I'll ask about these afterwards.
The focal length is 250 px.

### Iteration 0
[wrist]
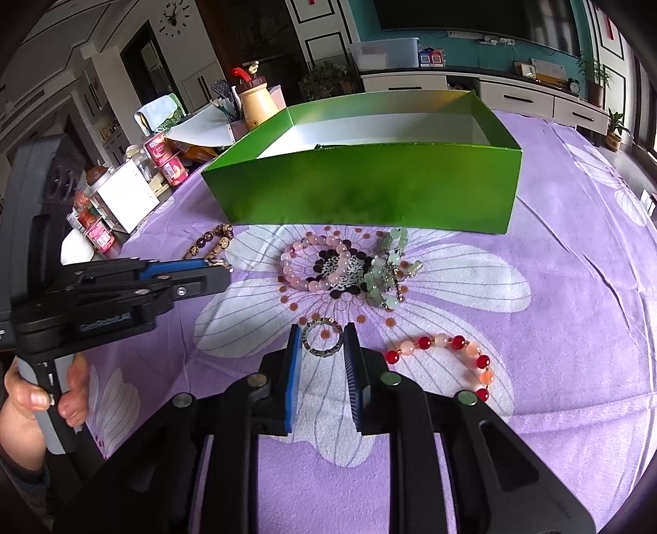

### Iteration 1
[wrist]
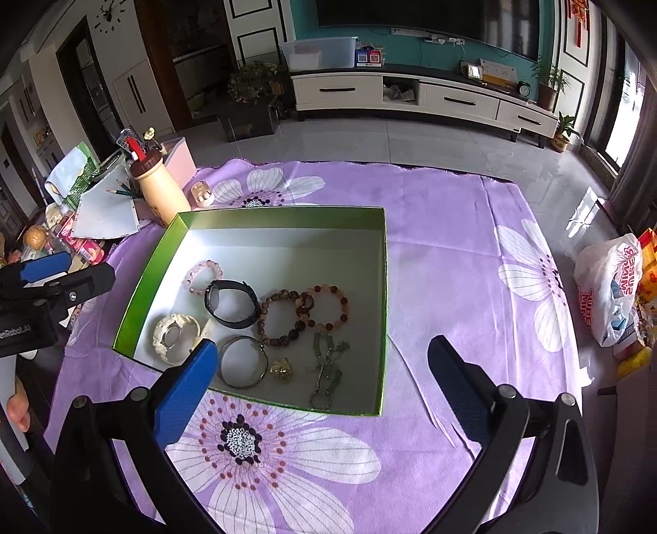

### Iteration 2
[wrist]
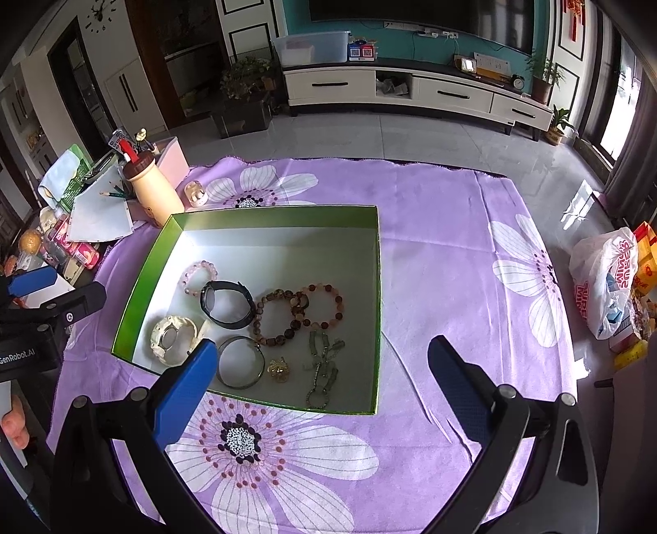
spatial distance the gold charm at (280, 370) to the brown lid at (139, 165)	14.5 inches
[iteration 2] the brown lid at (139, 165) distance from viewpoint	11.6 inches
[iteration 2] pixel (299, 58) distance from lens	48.1 inches
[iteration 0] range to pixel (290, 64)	109.4 inches
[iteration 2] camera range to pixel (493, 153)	48.1 inches
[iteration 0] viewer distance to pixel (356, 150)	6.2 inches
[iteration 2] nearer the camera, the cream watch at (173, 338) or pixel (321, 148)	The cream watch at (173, 338)
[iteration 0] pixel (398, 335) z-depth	5.5 inches
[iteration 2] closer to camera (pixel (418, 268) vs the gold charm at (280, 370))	The gold charm at (280, 370)
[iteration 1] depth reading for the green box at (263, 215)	11.5 inches
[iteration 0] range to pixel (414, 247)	7.1 inches
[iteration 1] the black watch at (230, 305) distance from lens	11.6 inches
